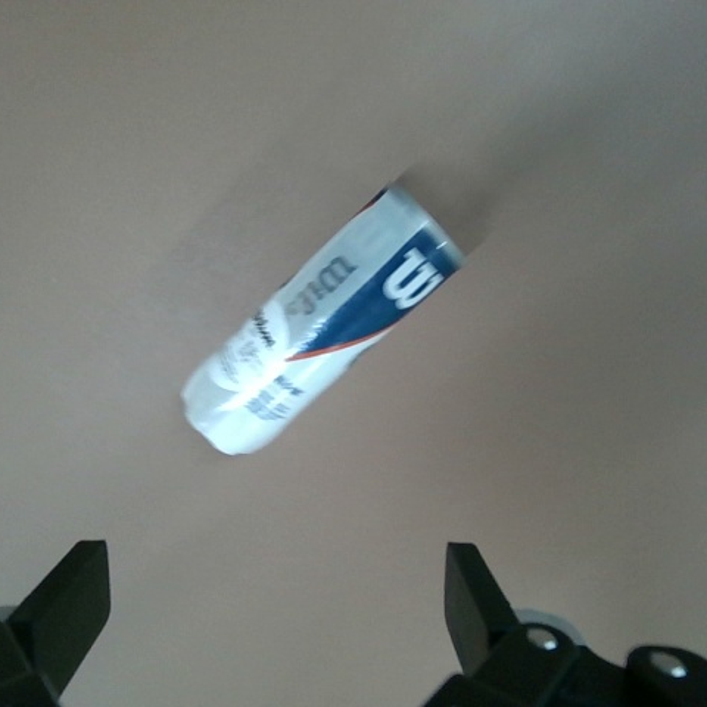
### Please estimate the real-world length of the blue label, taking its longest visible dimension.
about 101 mm

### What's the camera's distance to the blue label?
about 353 mm

